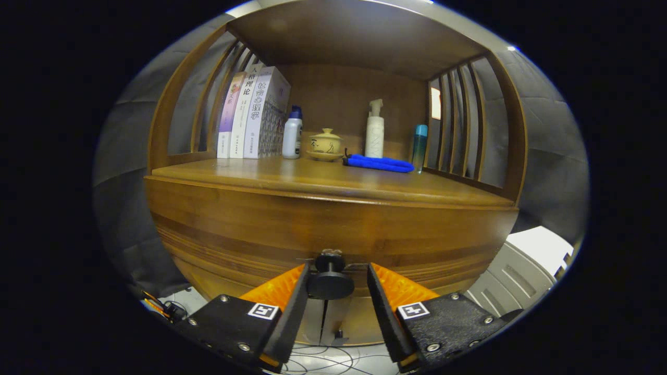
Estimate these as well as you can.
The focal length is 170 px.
[request] Which of the drawer at (334, 229) and the black knob at (330, 280) is at the greater distance from the camera?
[a] the drawer
[b] the black knob
[reply] a
[request] How far away from the viewer does the point at (274, 122) sit?
[a] 217mm
[b] 355mm
[reply] b
[request] What distance is the point at (303, 233) from the camera at?
[a] 139mm
[b] 87mm
[c] 222mm
[reply] a
[request] camera distance: the point at (287, 287) less than the point at (191, 177)?
[a] Yes
[b] No
[reply] a
